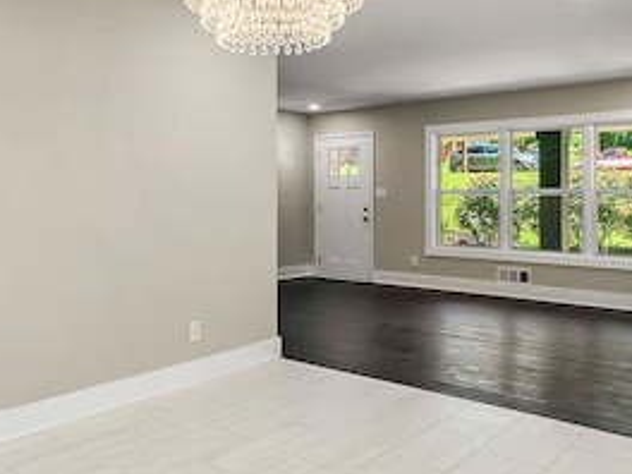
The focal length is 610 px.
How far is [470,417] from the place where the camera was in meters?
3.36

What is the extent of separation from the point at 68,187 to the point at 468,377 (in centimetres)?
276

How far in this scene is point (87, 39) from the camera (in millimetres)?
3231

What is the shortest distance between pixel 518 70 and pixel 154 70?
12.8 ft

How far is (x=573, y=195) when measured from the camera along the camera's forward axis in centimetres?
701

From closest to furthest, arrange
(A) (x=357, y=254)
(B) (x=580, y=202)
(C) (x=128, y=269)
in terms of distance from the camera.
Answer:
(C) (x=128, y=269)
(B) (x=580, y=202)
(A) (x=357, y=254)

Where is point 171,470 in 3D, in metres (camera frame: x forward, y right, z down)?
(2.66, -0.65, 1.02)

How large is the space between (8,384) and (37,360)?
18 centimetres

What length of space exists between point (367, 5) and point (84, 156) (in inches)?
81.5

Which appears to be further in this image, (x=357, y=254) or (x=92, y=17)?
(x=357, y=254)

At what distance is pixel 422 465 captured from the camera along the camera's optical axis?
277 centimetres

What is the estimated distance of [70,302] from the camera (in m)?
3.21

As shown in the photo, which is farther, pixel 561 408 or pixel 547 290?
pixel 547 290

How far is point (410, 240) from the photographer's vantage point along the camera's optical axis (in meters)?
7.99

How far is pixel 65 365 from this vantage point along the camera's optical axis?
3191 millimetres

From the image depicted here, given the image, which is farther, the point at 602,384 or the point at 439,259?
the point at 439,259

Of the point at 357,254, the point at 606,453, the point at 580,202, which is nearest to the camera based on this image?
the point at 606,453

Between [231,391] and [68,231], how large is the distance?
54.0 inches

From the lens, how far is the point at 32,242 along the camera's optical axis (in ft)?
9.97

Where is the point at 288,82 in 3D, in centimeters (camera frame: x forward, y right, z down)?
(633, -32, -163)

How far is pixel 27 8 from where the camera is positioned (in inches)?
117

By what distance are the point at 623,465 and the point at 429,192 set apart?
5196mm

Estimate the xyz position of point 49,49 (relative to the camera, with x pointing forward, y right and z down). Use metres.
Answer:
(3.06, -1.41, -0.99)
